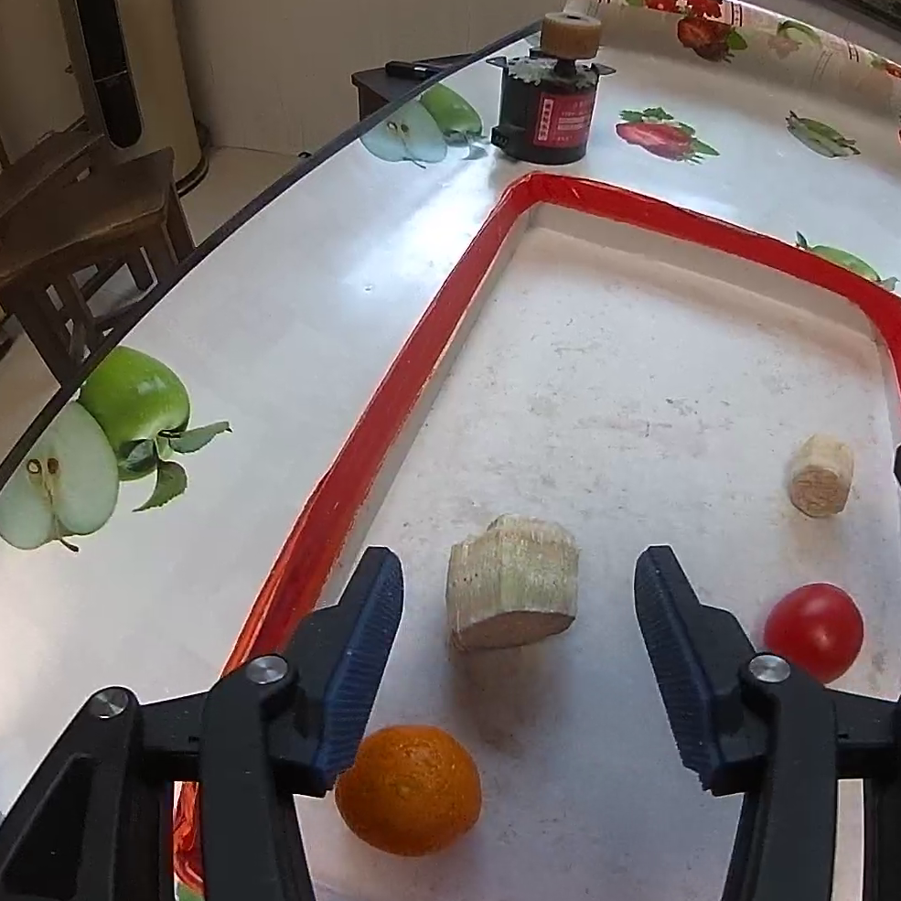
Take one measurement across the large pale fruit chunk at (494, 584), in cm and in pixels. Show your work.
True size ≈ 3.4 cm
Edge pixels: (445, 589), (578, 577)
Size in pixels = √((578 - 445)² + (589 - 577)²) = 134 px
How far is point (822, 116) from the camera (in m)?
0.454
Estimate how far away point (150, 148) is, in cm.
137.0
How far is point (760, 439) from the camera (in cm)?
20.4
